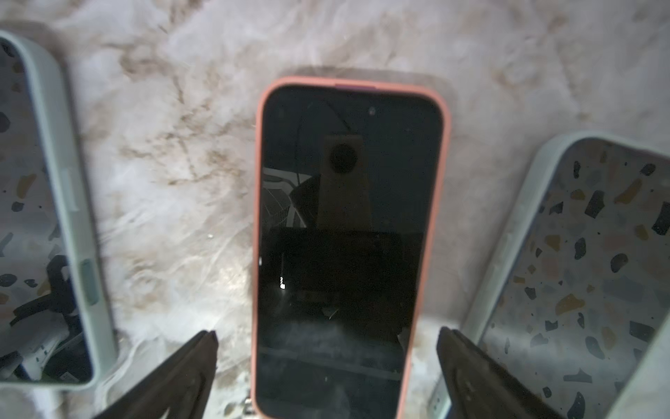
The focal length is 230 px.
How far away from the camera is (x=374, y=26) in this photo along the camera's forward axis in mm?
93

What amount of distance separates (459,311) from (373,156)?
8.2 centimetres

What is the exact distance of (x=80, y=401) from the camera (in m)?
0.130

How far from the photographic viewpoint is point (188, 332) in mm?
120

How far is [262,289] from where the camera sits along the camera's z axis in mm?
104

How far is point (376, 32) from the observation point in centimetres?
9.4

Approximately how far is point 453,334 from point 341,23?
0.122m

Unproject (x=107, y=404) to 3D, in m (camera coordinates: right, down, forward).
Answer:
(-0.123, 0.101, 0.130)

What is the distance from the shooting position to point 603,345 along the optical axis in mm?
101

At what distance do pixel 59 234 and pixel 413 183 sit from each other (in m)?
0.154

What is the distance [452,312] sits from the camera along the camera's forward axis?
0.113 meters

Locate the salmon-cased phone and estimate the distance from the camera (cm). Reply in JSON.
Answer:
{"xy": [348, 218], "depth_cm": 9.7}

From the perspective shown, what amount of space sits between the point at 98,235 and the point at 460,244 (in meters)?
0.171

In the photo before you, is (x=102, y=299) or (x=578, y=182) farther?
(x=102, y=299)

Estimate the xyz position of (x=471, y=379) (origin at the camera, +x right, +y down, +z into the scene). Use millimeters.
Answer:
(47, 53, 78)

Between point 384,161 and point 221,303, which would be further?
point 221,303

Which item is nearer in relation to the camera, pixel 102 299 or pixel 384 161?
pixel 384 161

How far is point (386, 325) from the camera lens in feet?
0.342
